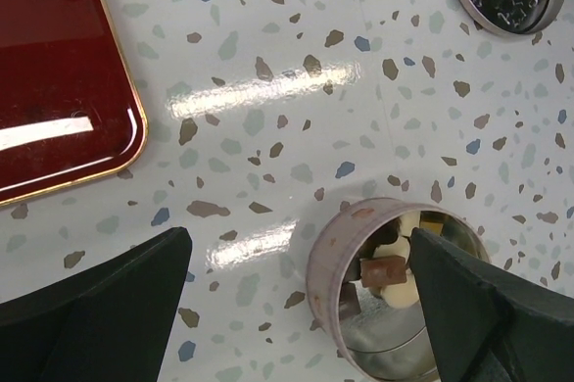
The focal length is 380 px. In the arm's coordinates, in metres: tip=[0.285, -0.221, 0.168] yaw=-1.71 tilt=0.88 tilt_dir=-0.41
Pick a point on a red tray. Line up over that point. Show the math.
Red tray: pixel (72, 118)
Going straight down, the gripper lands at: (244, 202)
Error right in the image ≈ -0.114 m
Error up in the image ≈ 0.059 m
Image right, in the arm's axes = (cos(yaw), sin(yaw)) = (cos(-1.71), sin(-1.71)) = (-0.139, -0.990)
Image up, in the arm's axes = (-sin(yaw), cos(yaw)) = (0.990, -0.139)
Move = error right * image right + error up * image up = -0.114 * (-0.139, -0.990) + 0.059 * (0.990, -0.139) = (0.074, 0.105) m
New position = tip + move = (0.285, -0.221) + (0.074, 0.105) = (0.359, -0.116) m
Length of the move = sqrt(0.074^2 + 0.105^2) = 0.128 m
Already lined up (within 0.02 m)? 0.128 >= 0.02, so no
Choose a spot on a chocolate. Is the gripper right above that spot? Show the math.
Chocolate: pixel (384, 271)
Going straight down, the gripper lands at: (244, 202)
Error right in the image ≈ 0.103 m
Error up in the image ≈ -0.053 m
Image right, in the arm's axes = (cos(yaw), sin(yaw)) = (cos(-1.71), sin(-1.71)) = (-0.139, -0.990)
Image up, in the arm's axes = (-sin(yaw), cos(yaw)) = (0.990, -0.139)
Move = error right * image right + error up * image up = 0.103 * (-0.139, -0.990) + (-0.053) * (0.990, -0.139) = (-0.067, -0.095) m
New position = tip + move = (0.285, -0.221) + (-0.067, -0.095) = (0.218, -0.316) m
Length of the move = sqrt((-0.067)^2 + (-0.095)^2) = 0.116 m
Lined up (within 0.02 m)? 0.116 >= 0.02, so no
